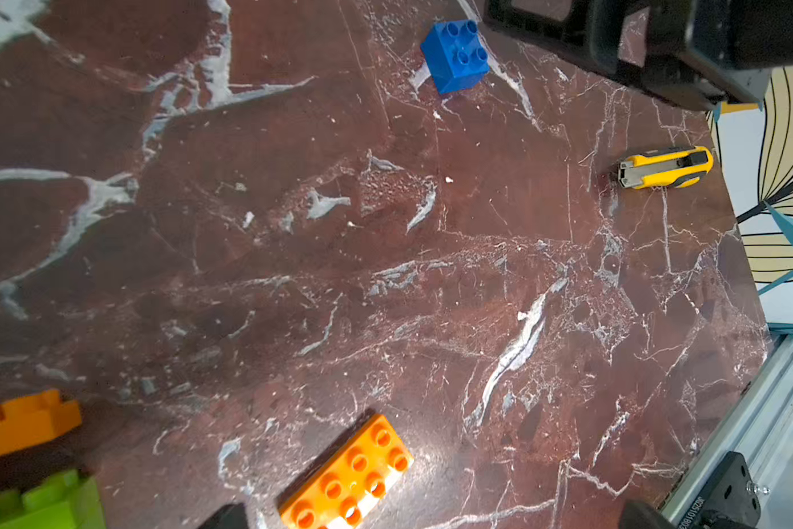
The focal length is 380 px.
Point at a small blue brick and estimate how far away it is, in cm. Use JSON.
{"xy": [454, 53], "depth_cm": 24.0}
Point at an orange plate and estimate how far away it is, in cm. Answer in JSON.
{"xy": [325, 510], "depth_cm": 18.5}
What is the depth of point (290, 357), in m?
0.193
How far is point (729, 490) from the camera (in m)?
0.369
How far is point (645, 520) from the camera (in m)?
0.085
